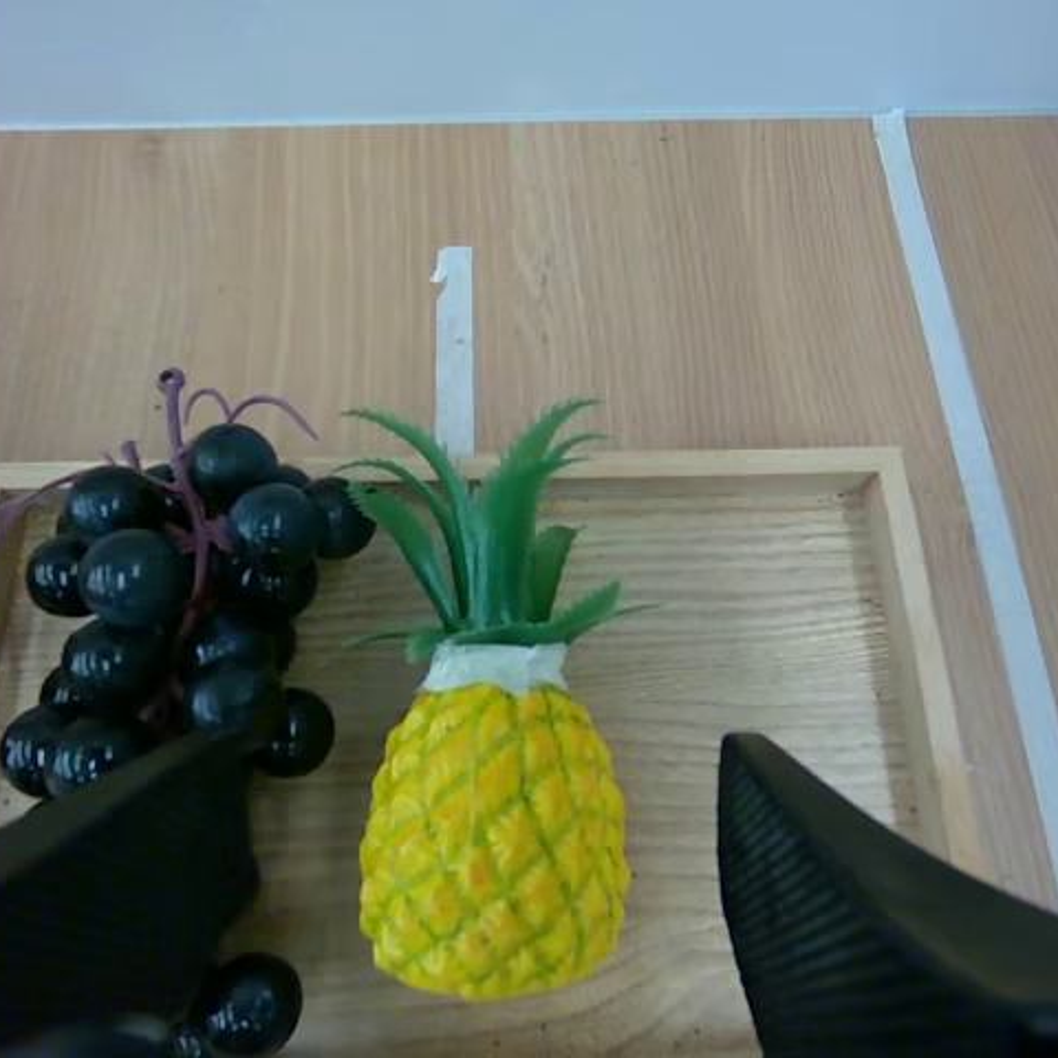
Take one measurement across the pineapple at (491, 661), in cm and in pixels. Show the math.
Real size ≈ 10.5 cm
Endpoints: (488, 478), (497, 996)
Size in pixels = √((497 - 488)² + (996 - 478)²) = 518 px
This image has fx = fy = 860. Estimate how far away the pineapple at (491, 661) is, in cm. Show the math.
Depth = focal length × real size / size in pixels = 860 × 10.5 / 518 = 17.4 cm
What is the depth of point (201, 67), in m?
0.29
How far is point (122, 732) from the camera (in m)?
0.18
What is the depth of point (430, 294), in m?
0.29
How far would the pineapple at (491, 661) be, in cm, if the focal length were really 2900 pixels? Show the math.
Depth = focal length × real size / size in pixels = 2900 × 10.5 / 518 = 58.8 cm
